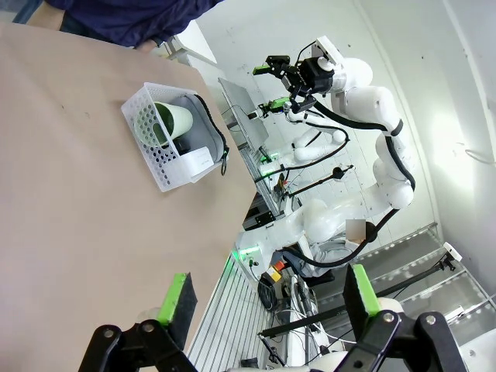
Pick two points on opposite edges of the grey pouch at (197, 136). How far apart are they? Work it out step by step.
True size ≈ 8.9 cm
Edge pixels: (185, 144), (216, 127)
Size in pixels = √((216 − 185)² + (144 − 127)²) = 35 px
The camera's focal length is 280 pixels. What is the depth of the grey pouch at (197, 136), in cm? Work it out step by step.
Depth = focal length × true size / size in pixels = 280 × 8.9 / 35 = 71.2 cm
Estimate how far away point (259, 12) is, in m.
2.687
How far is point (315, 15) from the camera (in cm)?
256.5
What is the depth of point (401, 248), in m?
3.062
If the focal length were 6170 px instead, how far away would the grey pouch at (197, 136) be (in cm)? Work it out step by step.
Depth = focal length × true size / size in pixels = 6170 × 8.9 / 35 = 1568.9 cm
